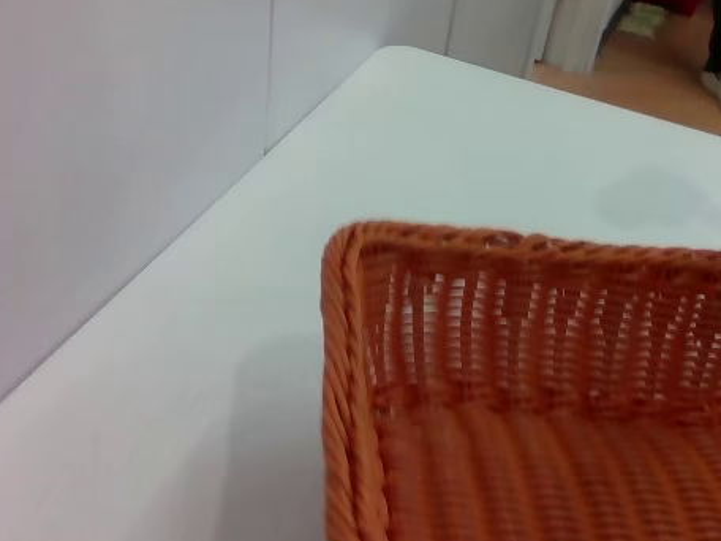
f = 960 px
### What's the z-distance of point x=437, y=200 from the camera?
62.5 centimeters

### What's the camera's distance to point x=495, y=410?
45.6 centimeters

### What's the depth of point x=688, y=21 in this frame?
273.9 centimeters

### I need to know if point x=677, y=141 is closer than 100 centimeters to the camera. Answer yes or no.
yes

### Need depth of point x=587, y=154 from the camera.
68.9 centimeters

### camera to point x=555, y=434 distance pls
44.9 centimeters

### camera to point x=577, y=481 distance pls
42.8 centimeters

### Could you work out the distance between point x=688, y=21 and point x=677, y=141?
223.2 centimeters

